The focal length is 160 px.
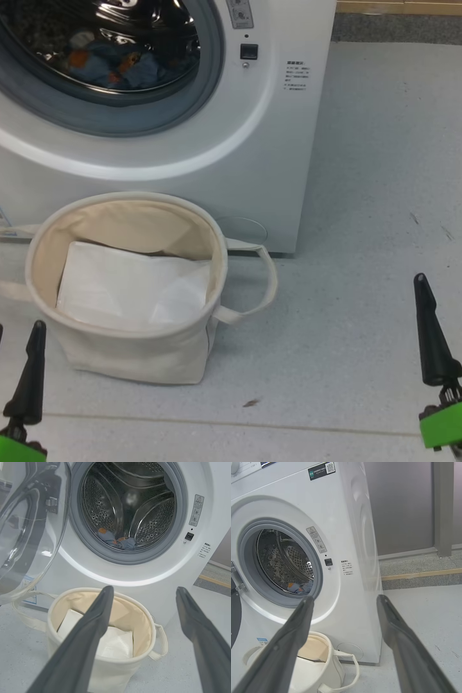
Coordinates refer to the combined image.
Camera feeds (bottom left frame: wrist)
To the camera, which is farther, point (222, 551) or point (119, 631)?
point (222, 551)

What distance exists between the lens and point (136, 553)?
54.8 centimetres

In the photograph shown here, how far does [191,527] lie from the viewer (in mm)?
437

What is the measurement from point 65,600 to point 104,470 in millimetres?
557

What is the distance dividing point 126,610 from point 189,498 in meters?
0.43

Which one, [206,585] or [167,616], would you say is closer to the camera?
[167,616]

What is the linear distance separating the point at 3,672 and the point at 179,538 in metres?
0.66

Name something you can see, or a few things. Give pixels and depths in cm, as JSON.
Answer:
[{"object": "steel drum", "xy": [128, 507], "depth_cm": 75.0}]

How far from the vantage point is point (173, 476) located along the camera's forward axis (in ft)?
1.22

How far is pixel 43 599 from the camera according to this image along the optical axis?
66.9cm

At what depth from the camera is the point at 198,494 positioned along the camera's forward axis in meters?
0.38

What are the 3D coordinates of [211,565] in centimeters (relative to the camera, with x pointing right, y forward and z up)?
(87.3, 130.1, 10.9)

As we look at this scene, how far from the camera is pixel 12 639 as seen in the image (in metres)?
0.61

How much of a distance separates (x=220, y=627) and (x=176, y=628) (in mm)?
337

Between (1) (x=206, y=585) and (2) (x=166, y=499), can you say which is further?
(1) (x=206, y=585)

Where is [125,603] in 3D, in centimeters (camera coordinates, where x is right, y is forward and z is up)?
(3.6, 59.1, -9.6)

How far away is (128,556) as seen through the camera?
1.805 feet

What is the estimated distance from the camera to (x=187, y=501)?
0.40 meters
